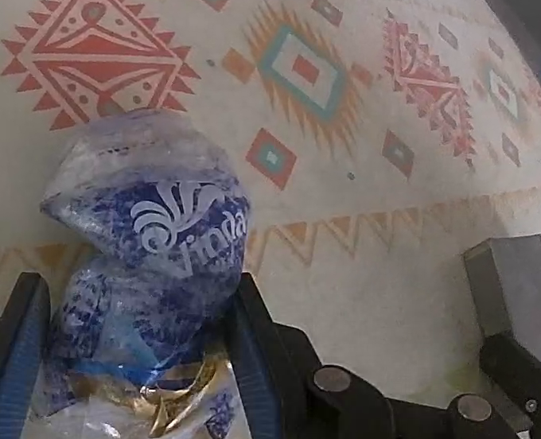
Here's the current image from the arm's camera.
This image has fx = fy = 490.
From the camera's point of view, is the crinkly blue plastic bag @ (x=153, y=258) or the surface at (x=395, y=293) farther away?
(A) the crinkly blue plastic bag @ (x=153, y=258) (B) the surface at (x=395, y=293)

(B) the surface at (x=395, y=293)

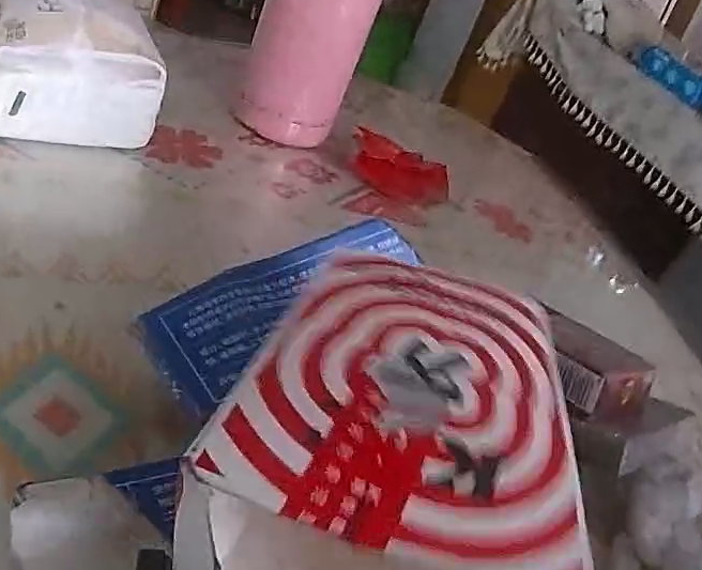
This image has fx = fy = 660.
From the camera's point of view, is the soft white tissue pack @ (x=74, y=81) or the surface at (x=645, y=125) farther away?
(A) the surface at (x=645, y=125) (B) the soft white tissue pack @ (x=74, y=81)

(A) the surface at (x=645, y=125)

